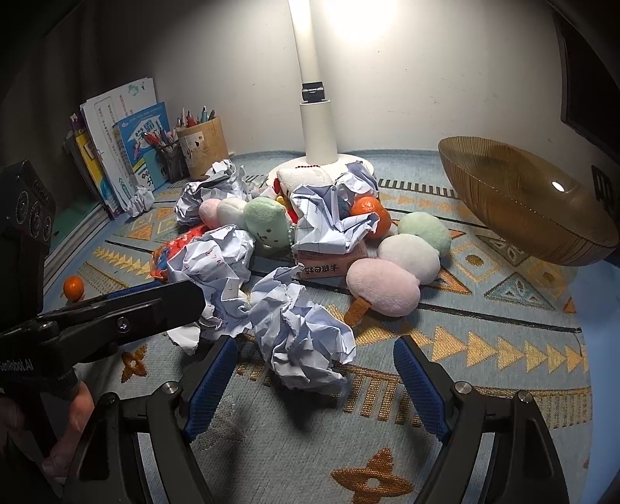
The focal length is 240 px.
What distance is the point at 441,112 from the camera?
0.887 ft

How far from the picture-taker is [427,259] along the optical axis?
0.531ft

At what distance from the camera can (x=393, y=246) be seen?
172 mm

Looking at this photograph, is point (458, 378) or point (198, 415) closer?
point (198, 415)

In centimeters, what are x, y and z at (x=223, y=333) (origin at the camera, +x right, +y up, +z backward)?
(-5.7, -3.8, -14.3)

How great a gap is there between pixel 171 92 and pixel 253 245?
0.546 meters

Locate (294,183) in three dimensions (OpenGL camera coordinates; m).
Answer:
(-0.018, 0.087, -0.216)

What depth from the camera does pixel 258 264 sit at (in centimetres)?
21.9

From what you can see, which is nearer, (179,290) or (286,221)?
(179,290)

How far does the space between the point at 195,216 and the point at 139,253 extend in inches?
4.04

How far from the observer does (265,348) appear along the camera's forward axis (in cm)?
11.8

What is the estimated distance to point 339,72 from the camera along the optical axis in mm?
281

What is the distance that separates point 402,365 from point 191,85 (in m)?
0.618

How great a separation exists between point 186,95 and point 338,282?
1.819 feet

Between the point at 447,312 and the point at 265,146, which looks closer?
the point at 447,312

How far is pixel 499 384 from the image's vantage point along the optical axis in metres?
0.109

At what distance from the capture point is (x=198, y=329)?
5.15 inches
